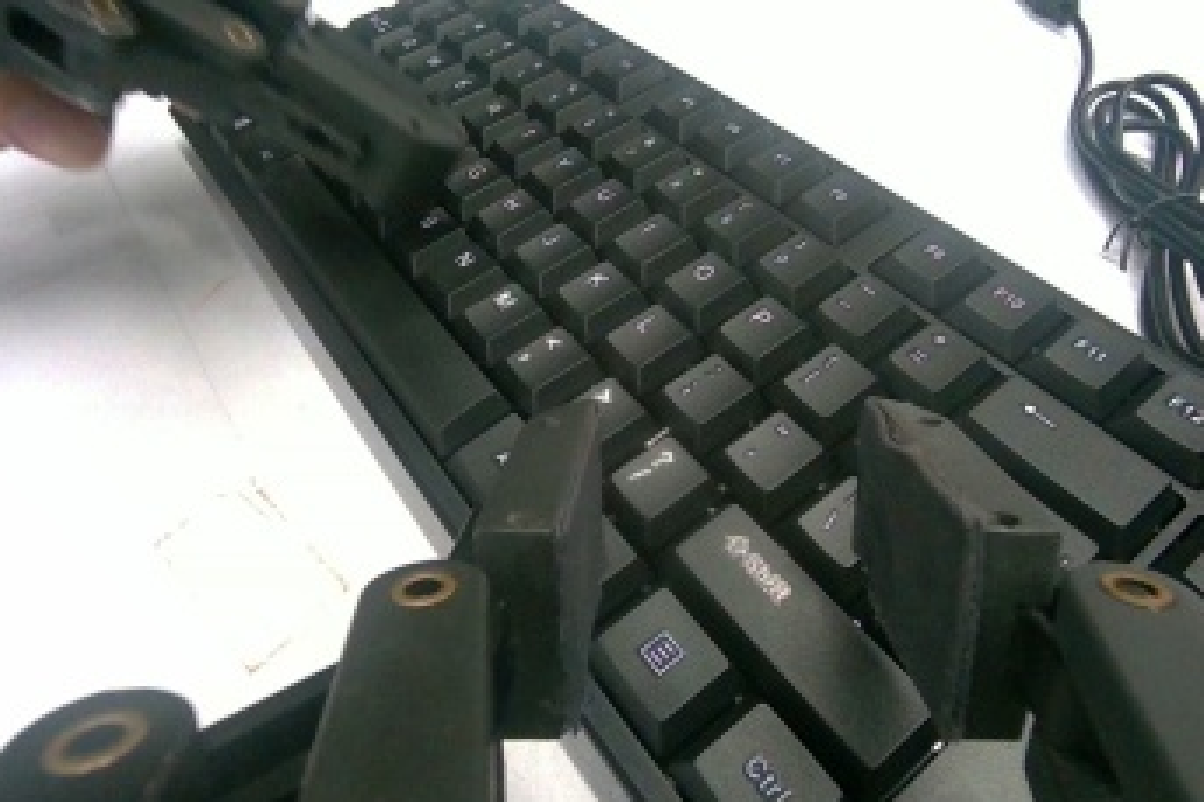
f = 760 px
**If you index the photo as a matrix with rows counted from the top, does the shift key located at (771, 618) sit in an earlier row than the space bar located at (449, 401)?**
No.

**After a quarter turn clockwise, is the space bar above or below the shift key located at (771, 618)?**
Above.

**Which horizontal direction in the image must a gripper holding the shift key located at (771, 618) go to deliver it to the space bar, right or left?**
Left.

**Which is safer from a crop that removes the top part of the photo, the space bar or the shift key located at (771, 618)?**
The shift key.

